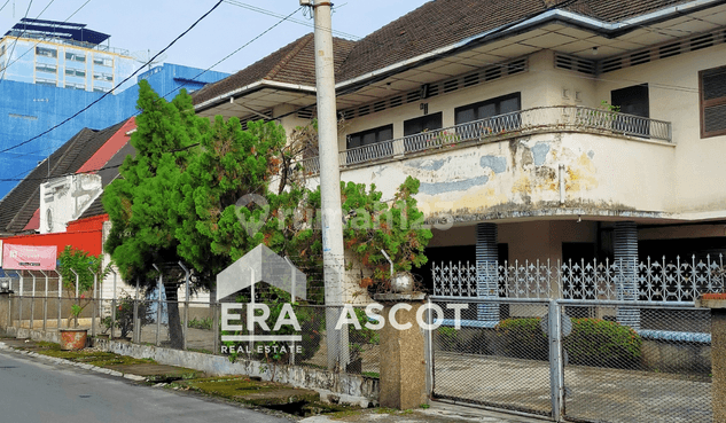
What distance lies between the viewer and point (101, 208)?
32202 millimetres

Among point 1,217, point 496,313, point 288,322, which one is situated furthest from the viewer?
point 1,217

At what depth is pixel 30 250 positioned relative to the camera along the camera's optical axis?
26398mm

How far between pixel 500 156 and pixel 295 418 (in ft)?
25.1

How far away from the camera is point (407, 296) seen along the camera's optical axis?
409 inches

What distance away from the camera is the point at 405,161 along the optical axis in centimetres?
1758

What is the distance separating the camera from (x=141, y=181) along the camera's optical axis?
760 inches

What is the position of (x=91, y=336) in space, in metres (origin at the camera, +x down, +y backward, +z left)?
(3.52, -21.28, 7.66)

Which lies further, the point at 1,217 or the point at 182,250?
the point at 1,217

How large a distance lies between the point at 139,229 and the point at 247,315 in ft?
19.2

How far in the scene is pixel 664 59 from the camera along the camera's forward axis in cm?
1656

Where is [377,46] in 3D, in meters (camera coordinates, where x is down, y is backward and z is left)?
(-4.80, -22.20, -0.43)

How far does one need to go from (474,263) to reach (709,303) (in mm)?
13000

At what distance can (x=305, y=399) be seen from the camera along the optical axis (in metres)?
11.7

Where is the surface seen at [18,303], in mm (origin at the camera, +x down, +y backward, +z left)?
(3275, -26888, 12282)

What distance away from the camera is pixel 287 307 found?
13.1 meters

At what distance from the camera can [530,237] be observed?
60.8ft

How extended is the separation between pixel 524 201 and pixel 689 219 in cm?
365

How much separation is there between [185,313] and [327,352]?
4902 millimetres

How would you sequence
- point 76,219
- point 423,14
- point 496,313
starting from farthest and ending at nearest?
point 76,219 → point 423,14 → point 496,313

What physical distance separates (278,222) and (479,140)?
201 inches

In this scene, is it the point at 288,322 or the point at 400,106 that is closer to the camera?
the point at 288,322

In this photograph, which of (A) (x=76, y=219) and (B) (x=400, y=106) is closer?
(B) (x=400, y=106)
